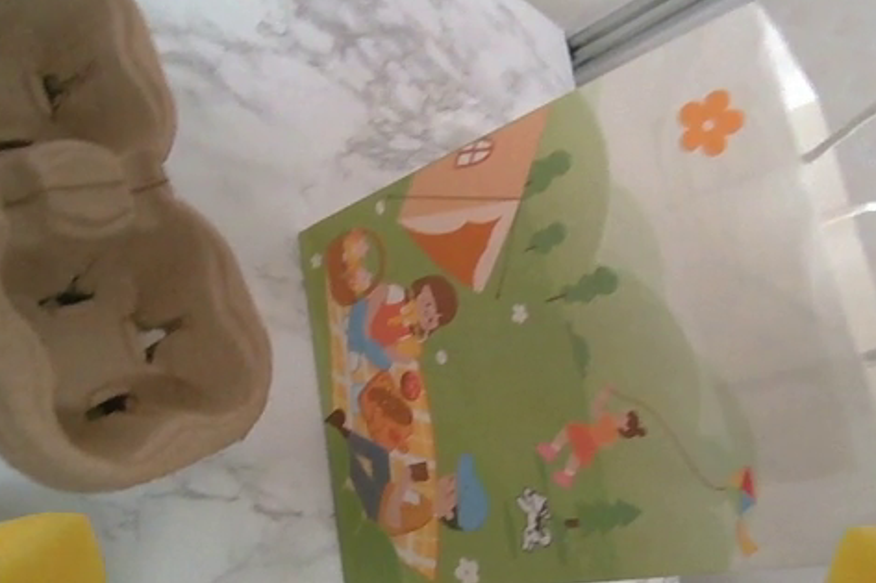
Locate the carrier with one point.
Answer:
(x=73, y=261)
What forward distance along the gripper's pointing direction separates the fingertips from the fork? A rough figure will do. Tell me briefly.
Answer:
I don't see a fork.
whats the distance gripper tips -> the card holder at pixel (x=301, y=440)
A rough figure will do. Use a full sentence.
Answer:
I'd need a view that shows the card holder, and this one doesn't.
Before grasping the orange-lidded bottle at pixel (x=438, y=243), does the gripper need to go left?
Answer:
The camera can't see the orange-lidded bottle from here.
The picture-printed paper bag at pixel (x=573, y=335) sits on which side of the fingers, left or right? Use a full sentence.
Answer:
To bring the tool in line with the picture-printed paper bag at pixel (x=573, y=335), nudge it right.
